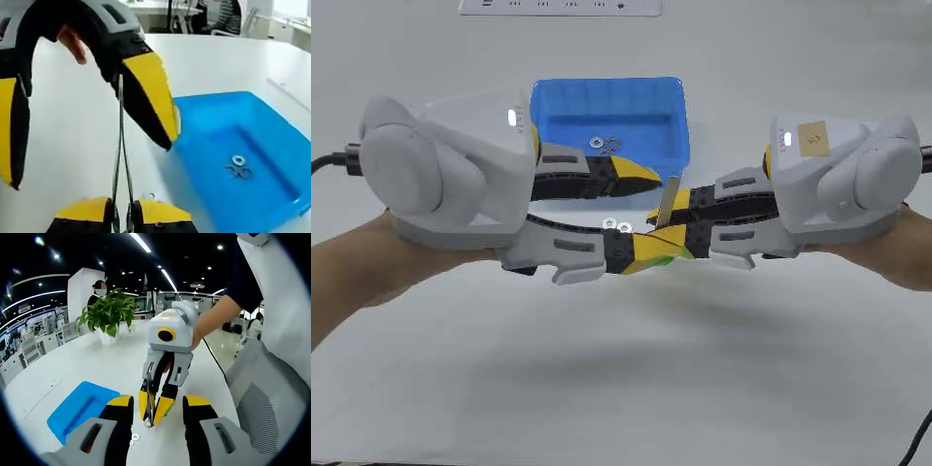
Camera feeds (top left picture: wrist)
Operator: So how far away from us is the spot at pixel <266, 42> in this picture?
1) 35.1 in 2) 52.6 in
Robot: 1
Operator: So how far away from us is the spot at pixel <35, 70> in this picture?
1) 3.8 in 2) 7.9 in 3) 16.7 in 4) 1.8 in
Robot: 3
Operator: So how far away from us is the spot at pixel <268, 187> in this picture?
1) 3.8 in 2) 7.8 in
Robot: 2
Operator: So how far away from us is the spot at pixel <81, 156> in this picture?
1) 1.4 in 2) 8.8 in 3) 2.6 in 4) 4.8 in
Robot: 2
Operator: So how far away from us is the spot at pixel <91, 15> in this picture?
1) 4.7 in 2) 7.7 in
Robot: 1
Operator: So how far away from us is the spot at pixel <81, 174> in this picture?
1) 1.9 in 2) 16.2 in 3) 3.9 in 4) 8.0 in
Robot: 4
